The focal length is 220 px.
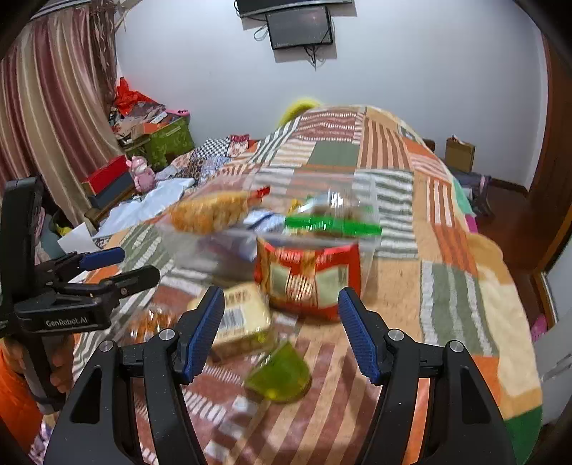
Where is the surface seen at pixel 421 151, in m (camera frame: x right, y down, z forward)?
(0.367, -0.222, 0.454)

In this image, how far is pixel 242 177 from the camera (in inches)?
17.98

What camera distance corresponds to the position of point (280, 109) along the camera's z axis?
1.417 meters

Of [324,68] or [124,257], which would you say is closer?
[124,257]

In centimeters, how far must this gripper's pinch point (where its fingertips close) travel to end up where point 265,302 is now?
6.4

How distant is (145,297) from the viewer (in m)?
0.261

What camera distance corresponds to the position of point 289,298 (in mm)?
184

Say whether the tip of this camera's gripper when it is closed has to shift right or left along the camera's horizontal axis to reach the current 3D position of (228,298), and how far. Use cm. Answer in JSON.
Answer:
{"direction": "left", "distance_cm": 4.8}

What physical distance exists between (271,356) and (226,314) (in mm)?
64

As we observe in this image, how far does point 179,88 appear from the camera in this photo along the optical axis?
140.8 cm

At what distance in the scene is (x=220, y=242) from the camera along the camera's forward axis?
9.01 inches

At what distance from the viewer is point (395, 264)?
9.26 inches

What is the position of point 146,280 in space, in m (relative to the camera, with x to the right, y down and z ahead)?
(-0.105, 0.034, 0.149)

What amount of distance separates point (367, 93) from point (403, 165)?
1.162m

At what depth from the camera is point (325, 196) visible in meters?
0.198

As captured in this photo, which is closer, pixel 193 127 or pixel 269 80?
pixel 269 80

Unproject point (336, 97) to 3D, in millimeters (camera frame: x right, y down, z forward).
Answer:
(387, -952, 1249)

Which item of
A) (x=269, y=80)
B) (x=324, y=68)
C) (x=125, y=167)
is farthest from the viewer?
(x=269, y=80)

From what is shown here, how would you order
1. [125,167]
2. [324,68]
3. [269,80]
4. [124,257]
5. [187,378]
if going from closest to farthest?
[187,378]
[124,257]
[125,167]
[324,68]
[269,80]

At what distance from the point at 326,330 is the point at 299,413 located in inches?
3.31

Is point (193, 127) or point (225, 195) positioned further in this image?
point (193, 127)

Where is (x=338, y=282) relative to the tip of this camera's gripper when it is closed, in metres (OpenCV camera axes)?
(0.047, 0.000, 0.046)

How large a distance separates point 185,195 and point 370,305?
0.825m

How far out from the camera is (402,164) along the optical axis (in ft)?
1.322

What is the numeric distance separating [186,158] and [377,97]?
1.279 metres

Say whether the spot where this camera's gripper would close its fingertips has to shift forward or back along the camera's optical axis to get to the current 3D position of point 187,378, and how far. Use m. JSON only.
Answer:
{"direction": "back", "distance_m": 0.074}

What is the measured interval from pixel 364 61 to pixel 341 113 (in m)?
0.940
